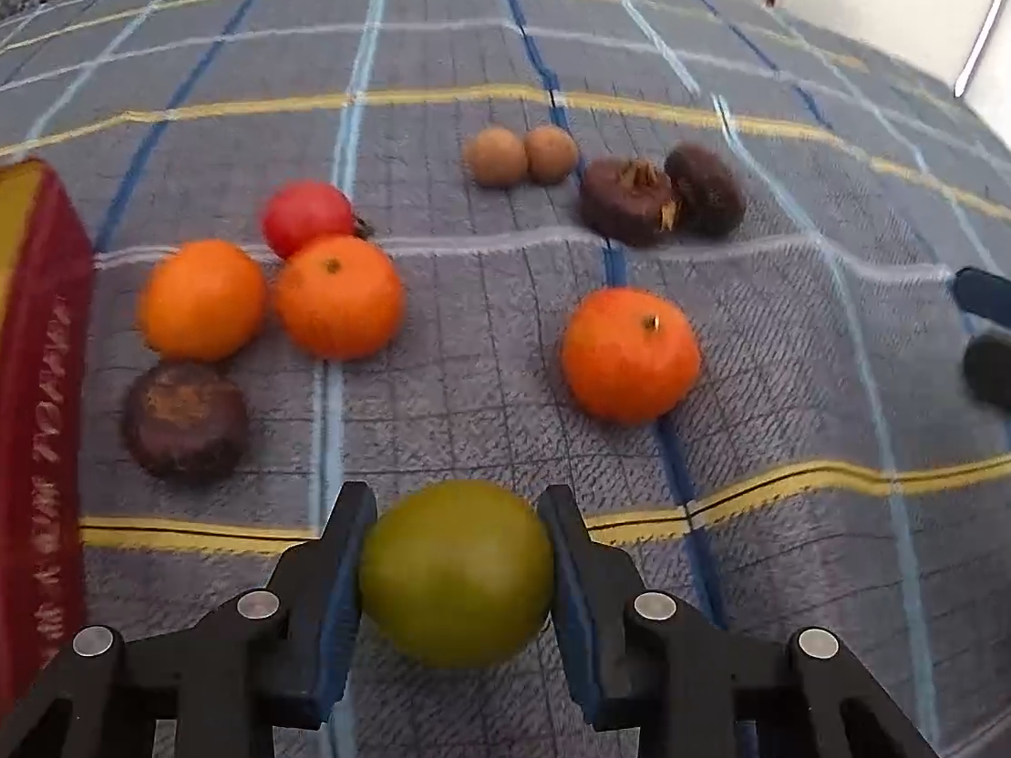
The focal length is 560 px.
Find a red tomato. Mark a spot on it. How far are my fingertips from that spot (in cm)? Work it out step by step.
Where the fingertips would meet: pixel (452, 499), depth ≈ 13.1 cm
Red tomato: pixel (307, 216), depth ≈ 17.5 cm
Ahead = object depth − fingertip depth = 17.5 − 13.1 = 4.4 cm
Right of the fingertips ≈ -4.7 cm
Down from the fingertips ≈ -7.9 cm
Total distance = √(ahead² + right² + down²) = √(4.4² + (-4.7)² + (-7.9)²) = 10.2 cm
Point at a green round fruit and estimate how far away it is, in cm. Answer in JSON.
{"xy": [455, 573], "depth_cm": 9.5}
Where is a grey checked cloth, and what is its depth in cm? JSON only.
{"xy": [451, 46], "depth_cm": 31.1}
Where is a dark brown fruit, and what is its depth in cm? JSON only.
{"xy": [185, 421], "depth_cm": 13.5}
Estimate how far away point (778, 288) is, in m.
0.188
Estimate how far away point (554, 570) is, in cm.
10.0
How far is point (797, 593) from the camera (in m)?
0.115
